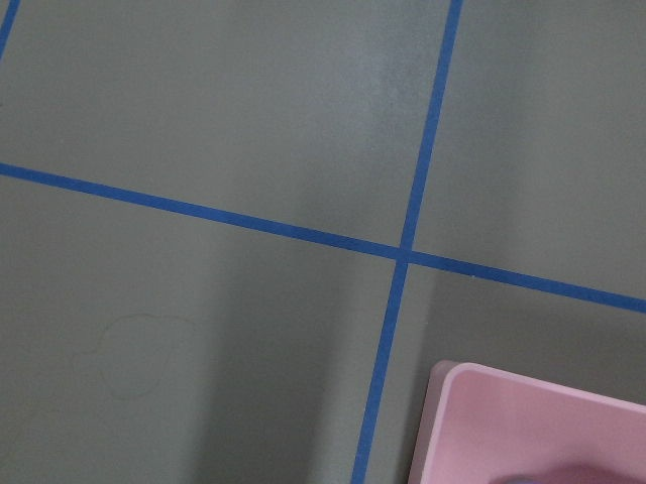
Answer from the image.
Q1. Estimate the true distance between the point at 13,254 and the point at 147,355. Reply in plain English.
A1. Close to 14.9 cm.

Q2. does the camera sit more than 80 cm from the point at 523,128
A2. Nope

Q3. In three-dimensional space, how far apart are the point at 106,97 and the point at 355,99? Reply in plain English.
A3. Estimated: 22.1 cm.

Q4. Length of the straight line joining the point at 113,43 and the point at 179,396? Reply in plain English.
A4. Around 31.6 cm, point to point.

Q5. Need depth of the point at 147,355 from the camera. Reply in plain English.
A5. Close to 38.0 cm.

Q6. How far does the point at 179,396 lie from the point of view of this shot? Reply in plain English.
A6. Around 37.3 cm.

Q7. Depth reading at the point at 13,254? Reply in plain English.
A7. Looks like 40.0 cm.

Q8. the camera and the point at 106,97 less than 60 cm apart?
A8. Yep

